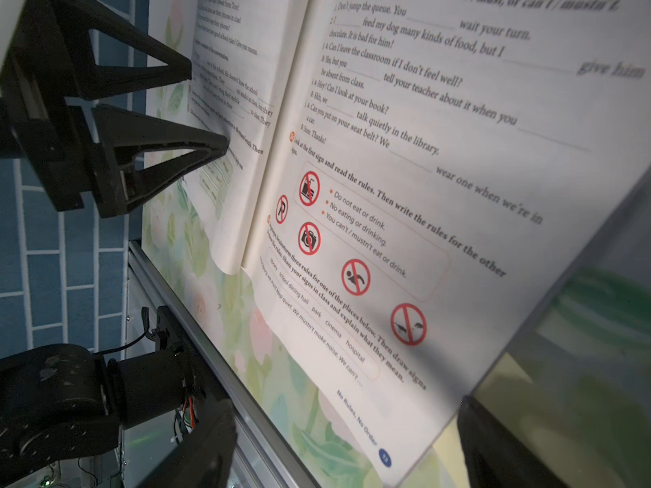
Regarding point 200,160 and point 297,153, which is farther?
point 200,160

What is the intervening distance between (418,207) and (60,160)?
0.184 metres

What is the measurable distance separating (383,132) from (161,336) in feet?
1.182

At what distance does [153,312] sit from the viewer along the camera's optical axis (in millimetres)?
418

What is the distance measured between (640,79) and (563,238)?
4.3 centimetres

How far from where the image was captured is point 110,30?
6.41 inches

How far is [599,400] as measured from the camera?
0.267 feet

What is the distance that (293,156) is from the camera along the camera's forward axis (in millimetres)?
174

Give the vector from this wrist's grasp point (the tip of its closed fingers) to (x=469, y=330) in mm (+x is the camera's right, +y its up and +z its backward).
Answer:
(52, 22, -10)

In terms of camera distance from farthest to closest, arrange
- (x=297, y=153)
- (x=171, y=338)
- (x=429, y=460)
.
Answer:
(x=171, y=338) > (x=297, y=153) > (x=429, y=460)

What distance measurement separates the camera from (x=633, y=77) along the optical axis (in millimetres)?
73

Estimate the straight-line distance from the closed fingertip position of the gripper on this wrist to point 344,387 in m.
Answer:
0.068

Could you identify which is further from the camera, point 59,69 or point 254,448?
point 254,448

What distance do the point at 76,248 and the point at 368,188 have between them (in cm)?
53.6

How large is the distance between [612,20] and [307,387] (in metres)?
0.204

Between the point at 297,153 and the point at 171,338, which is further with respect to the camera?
the point at 171,338

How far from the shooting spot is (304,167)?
16.5 cm

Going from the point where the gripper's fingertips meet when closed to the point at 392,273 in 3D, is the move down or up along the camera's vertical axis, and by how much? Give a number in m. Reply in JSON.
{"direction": "up", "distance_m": 0.040}

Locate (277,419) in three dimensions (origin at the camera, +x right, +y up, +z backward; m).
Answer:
(-0.036, -0.125, -0.208)

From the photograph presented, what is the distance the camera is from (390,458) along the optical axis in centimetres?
13.7

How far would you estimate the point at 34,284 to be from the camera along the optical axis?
17.52 inches

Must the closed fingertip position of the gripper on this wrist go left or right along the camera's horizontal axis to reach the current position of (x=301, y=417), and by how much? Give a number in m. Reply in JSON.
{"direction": "left", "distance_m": 0.021}

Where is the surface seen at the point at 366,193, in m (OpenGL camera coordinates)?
(0.020, 0.023, -0.133)

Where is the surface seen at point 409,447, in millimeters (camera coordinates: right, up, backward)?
(41, -92, -128)

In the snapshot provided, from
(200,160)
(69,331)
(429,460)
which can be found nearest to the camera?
(429,460)

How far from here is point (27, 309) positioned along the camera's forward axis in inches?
17.73

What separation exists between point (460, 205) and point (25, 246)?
1.920 feet
